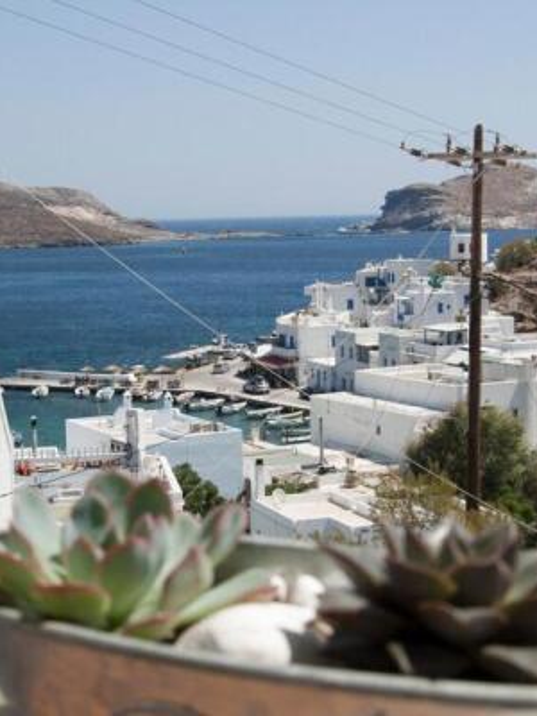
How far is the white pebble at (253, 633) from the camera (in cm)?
160.4
